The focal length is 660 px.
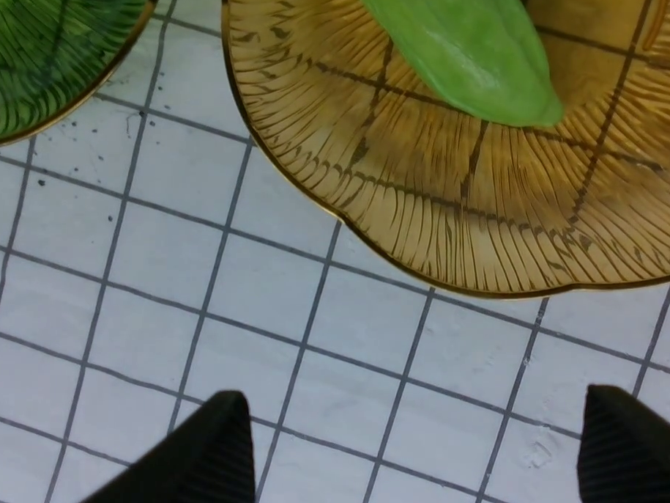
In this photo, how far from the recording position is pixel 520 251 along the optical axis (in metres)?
0.271

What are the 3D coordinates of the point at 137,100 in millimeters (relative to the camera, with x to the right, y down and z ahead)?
(-88, -67, 308)

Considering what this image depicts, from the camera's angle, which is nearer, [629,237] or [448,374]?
[629,237]

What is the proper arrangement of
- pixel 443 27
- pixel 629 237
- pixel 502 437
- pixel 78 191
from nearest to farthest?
pixel 443 27
pixel 629 237
pixel 502 437
pixel 78 191

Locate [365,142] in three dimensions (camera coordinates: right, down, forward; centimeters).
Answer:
(1.3, -4.7, 28.7)

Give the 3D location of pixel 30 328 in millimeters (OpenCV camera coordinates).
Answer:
(-143, 37, 327)

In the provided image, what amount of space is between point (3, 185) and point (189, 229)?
0.090 metres

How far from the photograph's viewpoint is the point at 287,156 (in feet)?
0.869

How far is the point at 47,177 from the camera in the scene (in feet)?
1.046

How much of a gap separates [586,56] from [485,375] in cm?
14.3

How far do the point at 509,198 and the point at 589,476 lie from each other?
185 millimetres

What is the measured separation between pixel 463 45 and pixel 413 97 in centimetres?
5.1

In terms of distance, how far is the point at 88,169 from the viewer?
315 mm

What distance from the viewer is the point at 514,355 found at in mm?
288

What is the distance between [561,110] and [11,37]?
0.244m

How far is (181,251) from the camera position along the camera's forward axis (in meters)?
0.310

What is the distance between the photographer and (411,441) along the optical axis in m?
0.299

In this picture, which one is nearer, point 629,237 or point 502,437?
point 629,237

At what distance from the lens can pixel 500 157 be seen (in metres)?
0.281

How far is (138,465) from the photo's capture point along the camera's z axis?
93 mm

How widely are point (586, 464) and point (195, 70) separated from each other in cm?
24.7

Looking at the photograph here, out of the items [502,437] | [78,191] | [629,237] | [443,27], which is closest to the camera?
[443,27]
